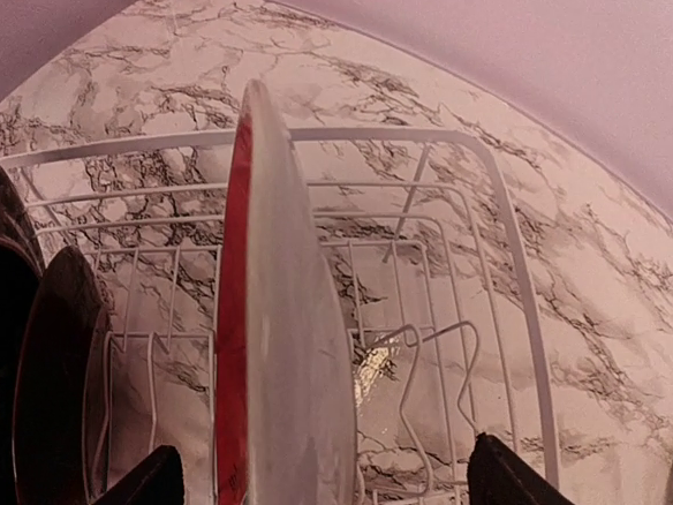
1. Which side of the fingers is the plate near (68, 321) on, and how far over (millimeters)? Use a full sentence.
Lining my fingers up with the plate near (68, 321) takes a sideways move of 98 mm left.
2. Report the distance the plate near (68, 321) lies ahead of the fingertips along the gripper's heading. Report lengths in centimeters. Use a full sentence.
Ignoring sideways offset, the plate near (68, 321) is ahead of the fingertips along the gripper's axis by 4.9 cm.
